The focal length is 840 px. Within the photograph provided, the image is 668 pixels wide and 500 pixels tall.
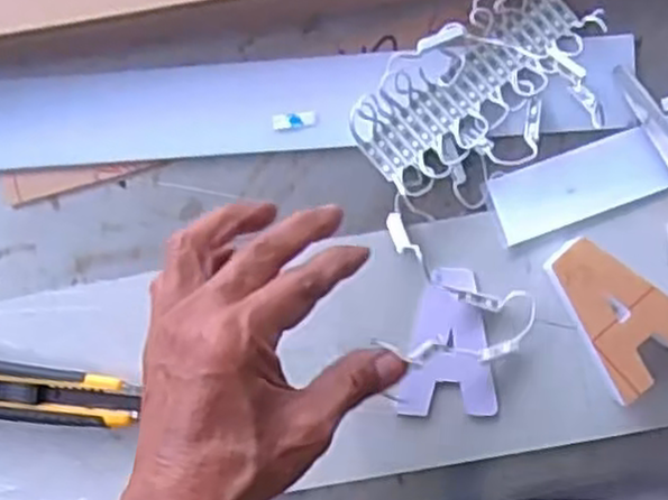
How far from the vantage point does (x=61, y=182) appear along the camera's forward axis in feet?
1.70

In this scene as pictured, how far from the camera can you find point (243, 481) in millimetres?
340

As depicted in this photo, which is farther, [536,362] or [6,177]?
[6,177]

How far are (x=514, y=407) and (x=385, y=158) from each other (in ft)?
0.52

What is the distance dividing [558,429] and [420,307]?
10.7 cm

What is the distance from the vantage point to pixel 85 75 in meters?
0.52

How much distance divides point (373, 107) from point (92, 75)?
0.538 feet

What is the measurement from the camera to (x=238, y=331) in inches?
13.53

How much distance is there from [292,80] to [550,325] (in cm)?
20.0

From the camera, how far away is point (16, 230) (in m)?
0.52

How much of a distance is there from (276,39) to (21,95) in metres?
0.15

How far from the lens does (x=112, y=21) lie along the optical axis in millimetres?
511

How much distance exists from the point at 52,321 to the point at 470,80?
0.905ft

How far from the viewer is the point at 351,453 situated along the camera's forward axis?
0.48m

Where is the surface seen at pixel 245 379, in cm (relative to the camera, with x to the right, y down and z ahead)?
(-3.4, 5.3, 34.3)

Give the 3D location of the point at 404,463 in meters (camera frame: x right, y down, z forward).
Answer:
(0.042, 0.124, 0.476)

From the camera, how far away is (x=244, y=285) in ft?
1.24

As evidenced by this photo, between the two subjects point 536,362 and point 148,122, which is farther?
point 148,122

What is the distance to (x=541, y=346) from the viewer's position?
0.46 meters

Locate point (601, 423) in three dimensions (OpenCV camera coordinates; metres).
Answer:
(0.154, 0.100, 0.464)
